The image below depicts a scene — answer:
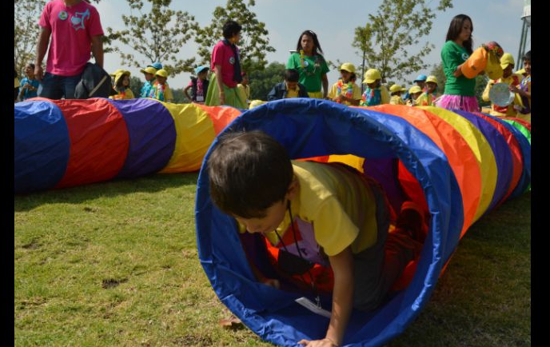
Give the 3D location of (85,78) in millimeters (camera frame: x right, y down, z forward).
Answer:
(-1960, -978, 5006)

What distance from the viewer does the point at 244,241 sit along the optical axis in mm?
2559

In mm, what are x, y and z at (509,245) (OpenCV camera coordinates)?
(1635, 499, 3385)

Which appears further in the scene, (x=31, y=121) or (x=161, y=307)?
(x=31, y=121)

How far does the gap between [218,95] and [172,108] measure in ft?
5.95

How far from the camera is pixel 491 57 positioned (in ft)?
15.1

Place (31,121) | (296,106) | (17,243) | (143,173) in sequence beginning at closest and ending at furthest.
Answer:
(296,106)
(17,243)
(31,121)
(143,173)

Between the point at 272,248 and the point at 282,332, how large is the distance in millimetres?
879

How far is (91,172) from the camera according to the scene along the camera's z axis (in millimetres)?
4815

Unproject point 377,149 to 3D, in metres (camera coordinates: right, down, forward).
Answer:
(0.47, -0.11, 2.23)

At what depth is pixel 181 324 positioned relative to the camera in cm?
216

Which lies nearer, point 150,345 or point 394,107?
point 150,345

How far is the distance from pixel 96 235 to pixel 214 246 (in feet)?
4.38

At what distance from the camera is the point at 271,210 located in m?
1.74

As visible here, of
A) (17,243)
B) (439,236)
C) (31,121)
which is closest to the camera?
(439,236)

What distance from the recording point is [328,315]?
2241mm

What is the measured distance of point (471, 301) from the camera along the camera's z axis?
7.94 feet

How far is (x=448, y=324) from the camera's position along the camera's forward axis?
218 cm

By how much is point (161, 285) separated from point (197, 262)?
366 millimetres

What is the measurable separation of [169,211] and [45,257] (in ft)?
3.92

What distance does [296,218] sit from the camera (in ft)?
7.35

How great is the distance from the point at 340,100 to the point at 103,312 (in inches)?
277

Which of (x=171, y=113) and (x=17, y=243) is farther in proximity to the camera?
(x=171, y=113)
